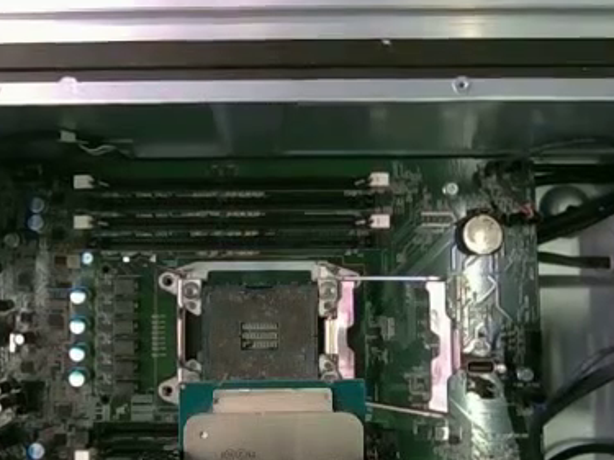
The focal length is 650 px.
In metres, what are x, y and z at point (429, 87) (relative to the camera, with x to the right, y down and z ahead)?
(0.035, -0.041, 0.193)

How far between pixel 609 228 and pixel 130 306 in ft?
0.854

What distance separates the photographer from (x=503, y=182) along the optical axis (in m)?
0.347

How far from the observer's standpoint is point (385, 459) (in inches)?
5.88

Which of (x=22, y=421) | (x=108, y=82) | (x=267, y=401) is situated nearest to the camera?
(x=267, y=401)

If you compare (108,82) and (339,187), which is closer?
(108,82)

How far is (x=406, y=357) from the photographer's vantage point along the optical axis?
338 millimetres

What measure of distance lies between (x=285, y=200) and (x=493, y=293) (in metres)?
0.117

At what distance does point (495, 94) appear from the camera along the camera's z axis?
0.636 ft

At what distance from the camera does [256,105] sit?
0.192 metres

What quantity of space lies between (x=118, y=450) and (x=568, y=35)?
0.328 meters

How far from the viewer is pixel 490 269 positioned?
34.5 cm

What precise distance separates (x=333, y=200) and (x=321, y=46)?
0.152 meters

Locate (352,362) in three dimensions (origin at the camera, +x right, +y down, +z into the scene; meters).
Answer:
(0.022, 0.065, 0.324)

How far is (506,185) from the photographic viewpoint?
34.7 cm

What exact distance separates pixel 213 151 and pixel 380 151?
0.085 metres

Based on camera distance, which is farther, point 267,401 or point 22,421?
point 22,421

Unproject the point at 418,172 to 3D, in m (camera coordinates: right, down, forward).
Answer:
(0.057, -0.030, 0.345)

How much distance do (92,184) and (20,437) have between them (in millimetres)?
135

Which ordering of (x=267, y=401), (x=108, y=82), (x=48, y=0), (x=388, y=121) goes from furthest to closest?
(x=48, y=0), (x=388, y=121), (x=108, y=82), (x=267, y=401)

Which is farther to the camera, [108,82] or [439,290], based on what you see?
[439,290]

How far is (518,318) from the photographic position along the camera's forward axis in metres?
0.345

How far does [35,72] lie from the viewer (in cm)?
18.3
